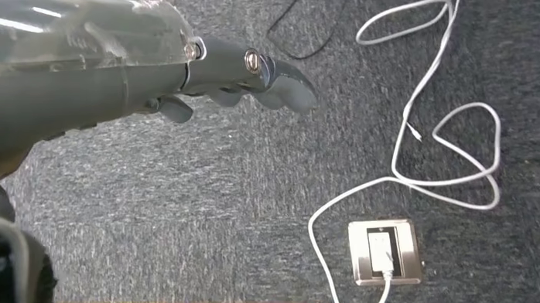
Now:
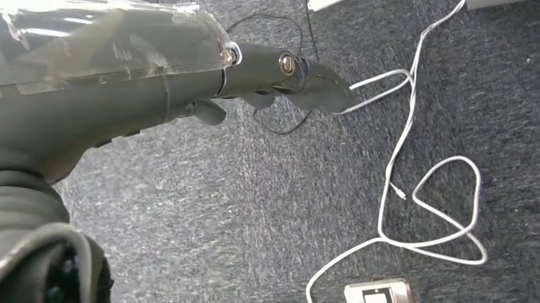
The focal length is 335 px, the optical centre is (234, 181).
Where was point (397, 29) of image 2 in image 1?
out of view
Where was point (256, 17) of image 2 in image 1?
out of view
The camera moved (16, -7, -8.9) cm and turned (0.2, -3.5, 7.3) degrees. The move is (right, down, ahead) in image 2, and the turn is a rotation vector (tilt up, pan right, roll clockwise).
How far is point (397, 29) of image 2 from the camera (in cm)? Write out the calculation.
Match in image 1: out of view, so can't triangulate
Depth: about 79.3 cm
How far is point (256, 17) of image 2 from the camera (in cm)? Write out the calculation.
Match in image 1: out of view, so can't triangulate
Depth: about 90.1 cm
